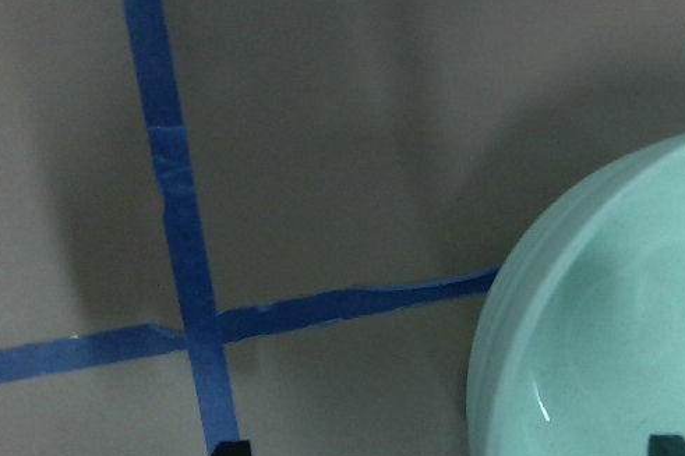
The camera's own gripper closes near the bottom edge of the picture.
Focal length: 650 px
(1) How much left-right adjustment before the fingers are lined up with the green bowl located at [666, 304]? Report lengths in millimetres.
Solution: right 75mm
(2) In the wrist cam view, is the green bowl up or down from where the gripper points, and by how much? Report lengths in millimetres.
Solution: up 24mm
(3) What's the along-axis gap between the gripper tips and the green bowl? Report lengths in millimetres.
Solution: 55mm
